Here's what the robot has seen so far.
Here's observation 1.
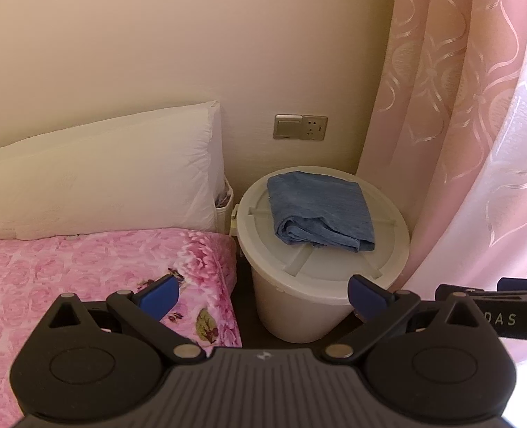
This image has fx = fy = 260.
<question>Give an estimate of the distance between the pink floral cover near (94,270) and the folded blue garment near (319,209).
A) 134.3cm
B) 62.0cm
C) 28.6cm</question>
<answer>B) 62.0cm</answer>
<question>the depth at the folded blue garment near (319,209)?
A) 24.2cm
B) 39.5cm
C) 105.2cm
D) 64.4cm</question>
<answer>D) 64.4cm</answer>
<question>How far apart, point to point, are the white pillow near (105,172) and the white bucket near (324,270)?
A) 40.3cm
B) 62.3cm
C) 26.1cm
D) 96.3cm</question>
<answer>B) 62.3cm</answer>
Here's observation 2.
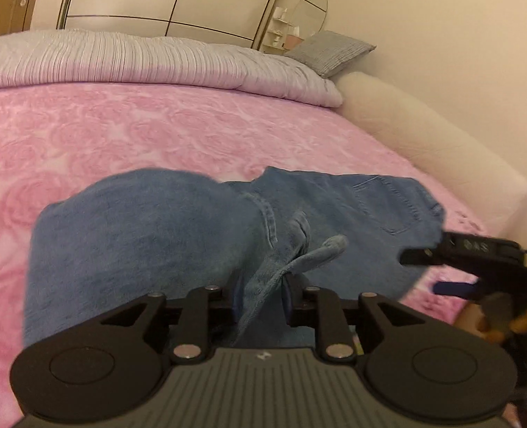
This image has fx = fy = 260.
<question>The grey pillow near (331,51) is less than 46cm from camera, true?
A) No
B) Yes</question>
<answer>A) No</answer>
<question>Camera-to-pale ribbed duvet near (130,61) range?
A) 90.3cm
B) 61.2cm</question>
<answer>B) 61.2cm</answer>
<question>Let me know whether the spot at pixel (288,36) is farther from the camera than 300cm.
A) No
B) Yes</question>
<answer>A) No</answer>
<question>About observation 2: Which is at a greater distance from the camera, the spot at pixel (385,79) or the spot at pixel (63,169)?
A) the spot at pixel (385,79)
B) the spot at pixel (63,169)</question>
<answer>A) the spot at pixel (385,79)</answer>
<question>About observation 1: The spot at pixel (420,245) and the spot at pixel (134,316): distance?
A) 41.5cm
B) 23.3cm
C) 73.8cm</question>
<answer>C) 73.8cm</answer>
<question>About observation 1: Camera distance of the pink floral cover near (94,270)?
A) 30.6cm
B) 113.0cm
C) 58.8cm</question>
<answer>C) 58.8cm</answer>
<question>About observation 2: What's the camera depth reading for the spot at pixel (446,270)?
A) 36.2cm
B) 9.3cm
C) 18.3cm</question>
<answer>A) 36.2cm</answer>
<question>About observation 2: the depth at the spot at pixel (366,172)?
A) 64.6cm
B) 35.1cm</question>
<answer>A) 64.6cm</answer>
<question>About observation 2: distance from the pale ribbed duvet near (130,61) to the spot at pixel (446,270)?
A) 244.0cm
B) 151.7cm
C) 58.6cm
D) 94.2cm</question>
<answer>D) 94.2cm</answer>
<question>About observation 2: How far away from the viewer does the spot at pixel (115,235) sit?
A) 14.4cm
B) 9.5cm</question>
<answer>A) 14.4cm</answer>
